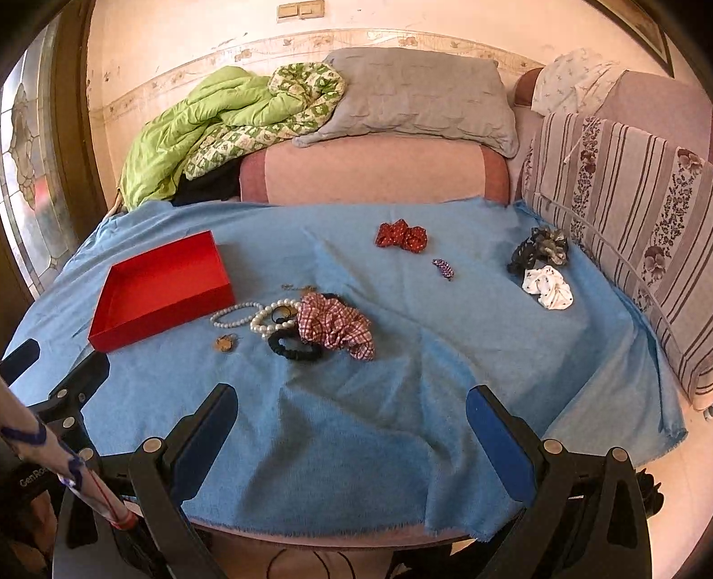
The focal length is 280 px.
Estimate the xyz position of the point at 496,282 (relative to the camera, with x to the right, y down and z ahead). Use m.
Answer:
(0.221, -0.014, 0.397)

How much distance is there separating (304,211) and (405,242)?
314 millimetres

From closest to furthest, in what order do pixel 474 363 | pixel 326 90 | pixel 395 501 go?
1. pixel 395 501
2. pixel 474 363
3. pixel 326 90

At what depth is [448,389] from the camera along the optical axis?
24.4 cm

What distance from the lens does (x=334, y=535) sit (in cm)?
15.0

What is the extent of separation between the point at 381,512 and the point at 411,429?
0.259 ft

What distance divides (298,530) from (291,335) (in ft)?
0.676

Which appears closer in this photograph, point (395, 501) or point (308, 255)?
point (395, 501)

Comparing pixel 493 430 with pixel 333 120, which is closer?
pixel 493 430

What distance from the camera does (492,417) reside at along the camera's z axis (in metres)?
0.080

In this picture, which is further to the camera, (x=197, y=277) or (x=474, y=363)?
(x=197, y=277)

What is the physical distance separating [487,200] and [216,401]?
832 millimetres

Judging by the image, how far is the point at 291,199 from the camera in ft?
2.449

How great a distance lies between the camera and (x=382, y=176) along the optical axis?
721mm

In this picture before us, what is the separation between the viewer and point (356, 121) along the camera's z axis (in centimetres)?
65.6

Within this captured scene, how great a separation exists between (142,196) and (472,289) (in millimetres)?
959

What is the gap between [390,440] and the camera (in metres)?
0.205

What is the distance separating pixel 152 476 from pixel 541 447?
0.109 metres

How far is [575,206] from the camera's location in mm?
485

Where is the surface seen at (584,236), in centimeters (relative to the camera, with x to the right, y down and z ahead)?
(52.4, -13.1, 47.0)

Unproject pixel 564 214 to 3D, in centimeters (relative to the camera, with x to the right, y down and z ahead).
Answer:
(51.9, -19.6, 53.0)

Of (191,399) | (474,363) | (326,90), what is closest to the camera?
(191,399)

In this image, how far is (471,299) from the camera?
36.8 centimetres
